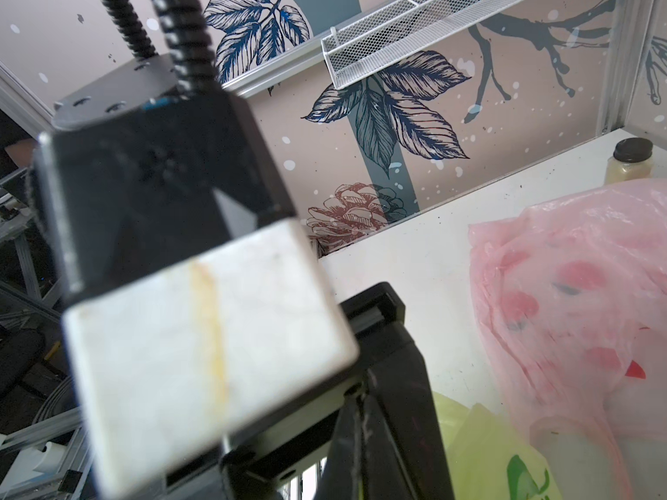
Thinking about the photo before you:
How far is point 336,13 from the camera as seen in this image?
1.575 feet

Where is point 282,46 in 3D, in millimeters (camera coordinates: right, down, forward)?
(-86, -327, 506)

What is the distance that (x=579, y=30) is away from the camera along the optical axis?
0.506 meters

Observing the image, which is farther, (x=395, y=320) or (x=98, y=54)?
(x=98, y=54)

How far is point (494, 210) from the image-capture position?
1.879 ft

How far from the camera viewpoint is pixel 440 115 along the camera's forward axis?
0.592 m

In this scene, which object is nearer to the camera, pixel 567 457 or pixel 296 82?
pixel 567 457

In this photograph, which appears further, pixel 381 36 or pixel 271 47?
pixel 271 47

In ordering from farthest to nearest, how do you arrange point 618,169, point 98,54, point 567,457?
point 98,54, point 618,169, point 567,457

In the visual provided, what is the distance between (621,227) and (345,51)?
494 mm

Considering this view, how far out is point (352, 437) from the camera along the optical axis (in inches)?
2.94

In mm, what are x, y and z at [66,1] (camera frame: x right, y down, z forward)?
(-388, -339, 454)

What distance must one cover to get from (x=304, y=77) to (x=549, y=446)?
0.625 meters

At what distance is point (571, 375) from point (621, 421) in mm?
58

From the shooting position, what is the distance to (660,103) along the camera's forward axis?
50.9 centimetres

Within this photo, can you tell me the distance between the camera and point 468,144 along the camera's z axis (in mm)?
636

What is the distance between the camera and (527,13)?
0.489 metres

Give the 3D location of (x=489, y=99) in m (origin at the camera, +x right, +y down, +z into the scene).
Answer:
(0.325, -0.292, 0.577)

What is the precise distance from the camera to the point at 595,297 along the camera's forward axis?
0.392 metres

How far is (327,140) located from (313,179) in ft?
0.295

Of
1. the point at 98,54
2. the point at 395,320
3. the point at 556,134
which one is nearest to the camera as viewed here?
the point at 395,320

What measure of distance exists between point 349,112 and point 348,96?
0.027 metres

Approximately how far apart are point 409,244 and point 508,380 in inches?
11.99
